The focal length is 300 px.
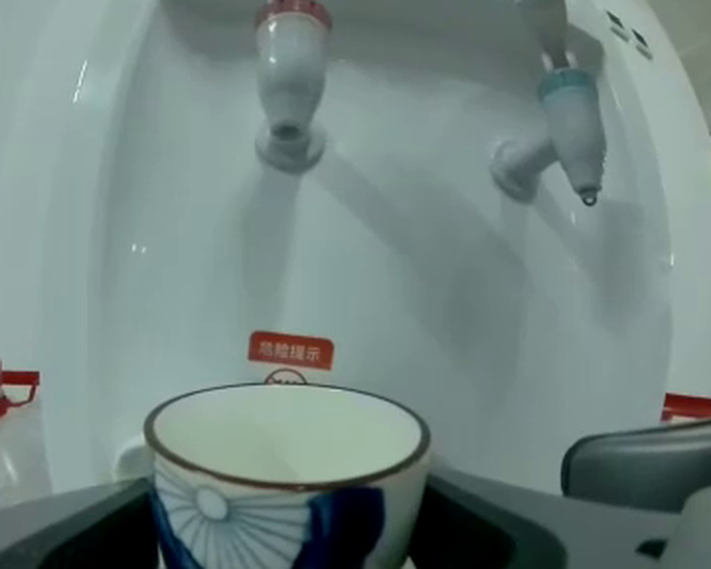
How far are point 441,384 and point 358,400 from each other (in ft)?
0.120

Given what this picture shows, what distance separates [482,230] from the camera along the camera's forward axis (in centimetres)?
13.4

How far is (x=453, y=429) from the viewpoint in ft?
0.398

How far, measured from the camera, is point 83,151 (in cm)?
9.7

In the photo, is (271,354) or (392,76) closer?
(271,354)

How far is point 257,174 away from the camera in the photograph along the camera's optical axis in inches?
4.55

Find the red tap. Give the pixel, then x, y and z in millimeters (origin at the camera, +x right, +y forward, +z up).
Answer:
(289, 60), at (-15, 71, 61)

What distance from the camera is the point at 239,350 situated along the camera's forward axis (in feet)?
0.348

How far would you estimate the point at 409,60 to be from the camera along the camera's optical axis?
0.138 meters

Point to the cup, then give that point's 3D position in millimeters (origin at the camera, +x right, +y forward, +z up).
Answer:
(283,502), at (-15, 58, -52)

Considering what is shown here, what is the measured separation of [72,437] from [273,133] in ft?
0.512

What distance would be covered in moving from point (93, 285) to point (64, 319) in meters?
0.022

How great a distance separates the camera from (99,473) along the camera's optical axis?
91 millimetres

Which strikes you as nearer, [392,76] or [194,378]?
[194,378]

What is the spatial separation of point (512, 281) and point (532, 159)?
0.055 meters

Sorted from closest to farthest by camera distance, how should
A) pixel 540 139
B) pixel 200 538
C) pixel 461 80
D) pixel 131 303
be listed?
pixel 200 538
pixel 131 303
pixel 540 139
pixel 461 80

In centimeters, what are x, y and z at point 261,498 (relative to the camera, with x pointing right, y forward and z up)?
(-2.1, 5.8, -5.1)

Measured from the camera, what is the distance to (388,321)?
12.0 centimetres

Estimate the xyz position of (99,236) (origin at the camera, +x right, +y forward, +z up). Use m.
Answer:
(-0.104, 0.096, 0.024)
